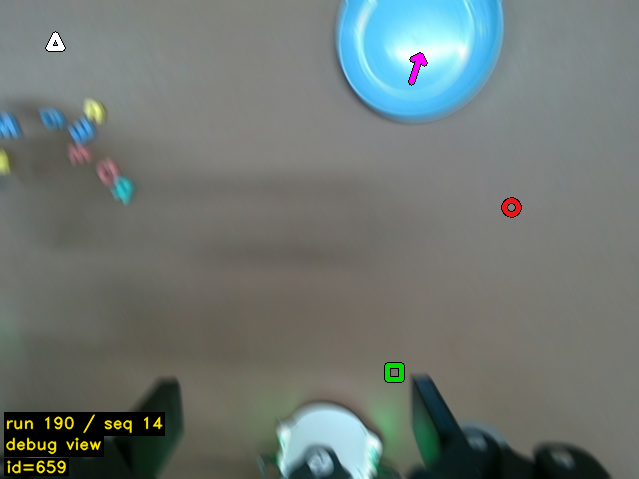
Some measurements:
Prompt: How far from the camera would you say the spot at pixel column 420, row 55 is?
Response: 19.7 in

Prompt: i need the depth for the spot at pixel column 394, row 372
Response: 25.7 in

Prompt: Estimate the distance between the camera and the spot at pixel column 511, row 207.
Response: 21.3 in

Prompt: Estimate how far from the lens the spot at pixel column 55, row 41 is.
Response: 22.6 in

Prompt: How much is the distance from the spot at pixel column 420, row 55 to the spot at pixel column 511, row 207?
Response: 9.5 in

